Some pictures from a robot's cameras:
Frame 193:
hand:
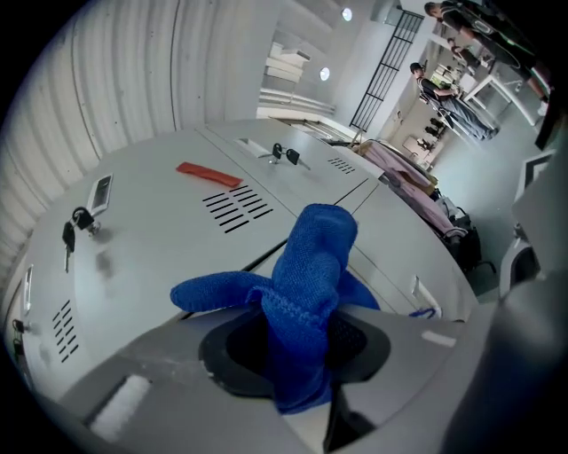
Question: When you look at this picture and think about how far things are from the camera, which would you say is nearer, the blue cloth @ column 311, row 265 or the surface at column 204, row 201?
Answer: The blue cloth @ column 311, row 265

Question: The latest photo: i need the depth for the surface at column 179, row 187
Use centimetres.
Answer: 14.3 cm

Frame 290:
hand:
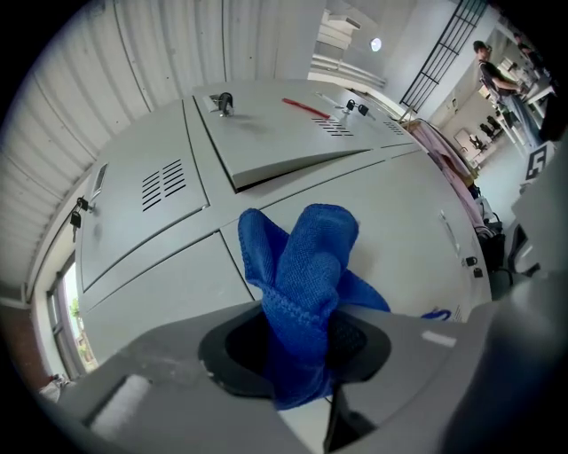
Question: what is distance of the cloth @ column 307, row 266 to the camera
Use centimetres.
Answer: 8.1 cm

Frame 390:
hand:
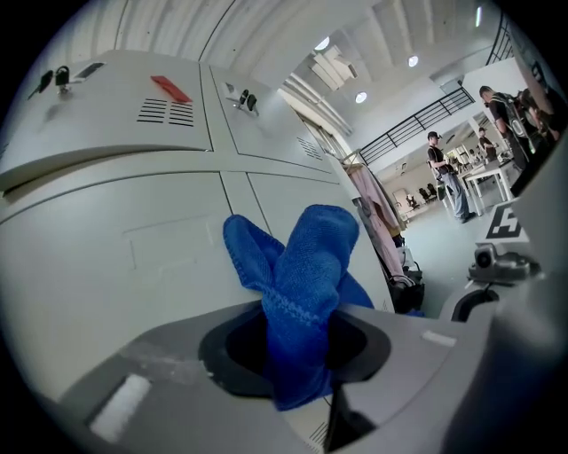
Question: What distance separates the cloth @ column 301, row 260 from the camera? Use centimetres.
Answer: 8.3 cm

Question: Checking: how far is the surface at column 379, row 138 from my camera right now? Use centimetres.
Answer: 361.3 cm

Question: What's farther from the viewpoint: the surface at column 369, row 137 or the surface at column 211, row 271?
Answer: The surface at column 369, row 137

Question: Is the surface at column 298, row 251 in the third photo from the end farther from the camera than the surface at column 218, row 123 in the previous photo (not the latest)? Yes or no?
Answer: No

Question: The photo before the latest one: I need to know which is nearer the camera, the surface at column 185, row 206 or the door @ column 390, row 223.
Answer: The surface at column 185, row 206

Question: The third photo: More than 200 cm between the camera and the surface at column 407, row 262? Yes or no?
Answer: No

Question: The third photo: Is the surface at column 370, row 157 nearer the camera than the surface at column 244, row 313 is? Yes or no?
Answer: No

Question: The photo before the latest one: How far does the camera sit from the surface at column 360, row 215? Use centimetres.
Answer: 14.5 cm

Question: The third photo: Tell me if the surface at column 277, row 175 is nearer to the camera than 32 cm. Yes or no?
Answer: Yes

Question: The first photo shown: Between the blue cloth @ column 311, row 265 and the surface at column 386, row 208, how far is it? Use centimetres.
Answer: 26.7 cm

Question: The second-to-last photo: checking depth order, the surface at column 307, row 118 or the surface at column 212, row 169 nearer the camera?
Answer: The surface at column 212, row 169

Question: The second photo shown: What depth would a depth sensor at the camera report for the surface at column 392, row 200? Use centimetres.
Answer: 16.4 cm

